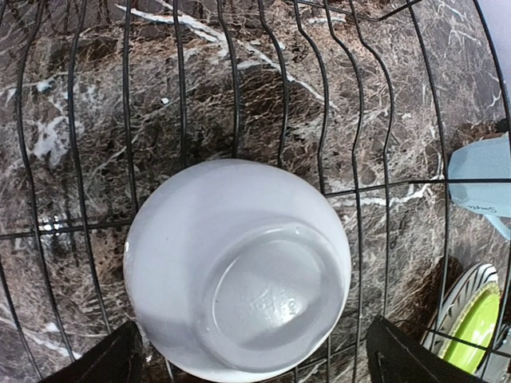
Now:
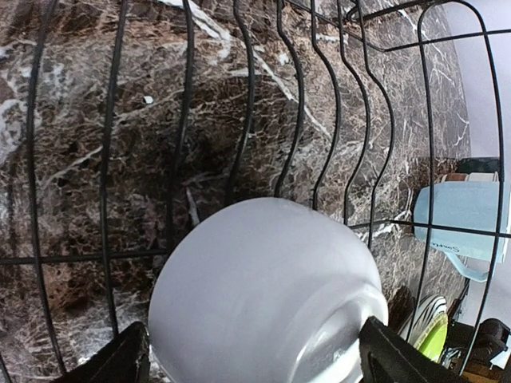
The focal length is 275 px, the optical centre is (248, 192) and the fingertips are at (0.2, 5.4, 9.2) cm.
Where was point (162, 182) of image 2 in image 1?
[183, 163]
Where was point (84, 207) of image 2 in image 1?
[123, 189]
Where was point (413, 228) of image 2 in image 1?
[450, 193]
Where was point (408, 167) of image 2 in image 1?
[434, 132]
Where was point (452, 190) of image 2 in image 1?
[480, 148]
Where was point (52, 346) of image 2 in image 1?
[100, 307]
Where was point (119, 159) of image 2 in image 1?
[147, 149]
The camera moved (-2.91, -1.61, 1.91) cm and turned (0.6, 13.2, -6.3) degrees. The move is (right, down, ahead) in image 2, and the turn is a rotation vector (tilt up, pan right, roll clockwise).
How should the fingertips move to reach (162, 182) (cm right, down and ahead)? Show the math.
Match in image 1: (183, 163)
Lens distortion: small
Without the rotation = (183, 163) rotated by (-0.6, -13.2, 6.3) degrees = (115, 152)
Parallax in x = 115 - 162 = -47 px
Pixels from centre = 115 - 248 = -133 px
Depth = (focal length · move right - pixels from centre · move ahead) / parallax = (275 · (-2.91) - (-133) · 1.91) / (-47) = (-800.25 - (-254.03)) / (-47) = -546.22 / (-47) = 11.6 cm
Right of the camera ≈ -3.8 cm
Down from the camera ≈ -0.4 cm
Offset = (right, down, depth) - fingertips = (-3.8, -0.4, 11.6) - (0.2, 5.4, 9.2) = (-4.0, -5.8, 2.4) cm
Would closing now pinch that exact spot? no
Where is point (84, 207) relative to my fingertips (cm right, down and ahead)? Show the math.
Match in image 1: (123, 189)
Lens distortion: too large to triangulate
Depth ≈ 10.2 cm
Right of the camera ≈ -7.0 cm
Down from the camera ≈ 0.6 cm
Offset = (right, down, depth) - fingertips = (-7.0, 0.6, 10.2) - (0.2, 5.4, 9.2) = (-7.2, -4.8, 1.0) cm
Would closing now pinch that exact spot? no
